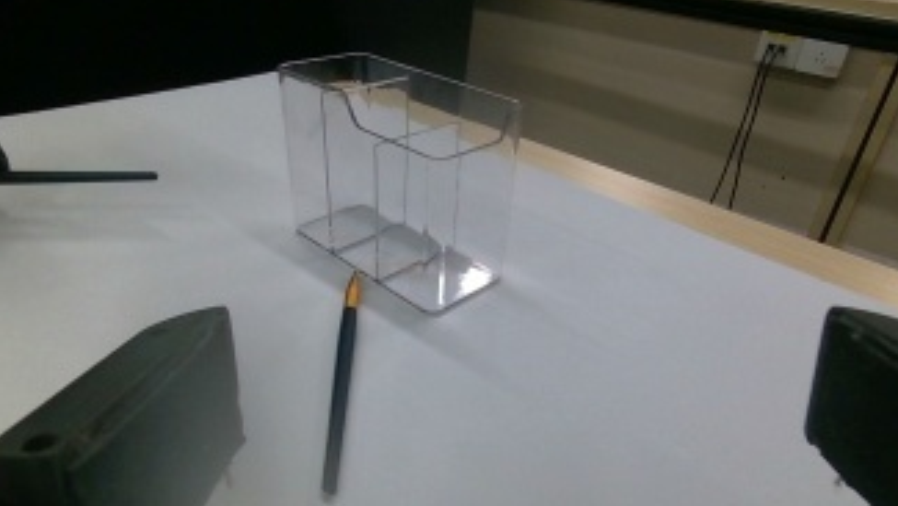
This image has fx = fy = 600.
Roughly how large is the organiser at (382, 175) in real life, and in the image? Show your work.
Actual span ≈ 12.5 cm
Opposite edges: (380, 284), (403, 66)
Span in pixels = √((403 − 380)² + (284 − 66)²) = 219 px
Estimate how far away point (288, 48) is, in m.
1.04
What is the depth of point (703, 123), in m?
1.44
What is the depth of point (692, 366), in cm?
28.6
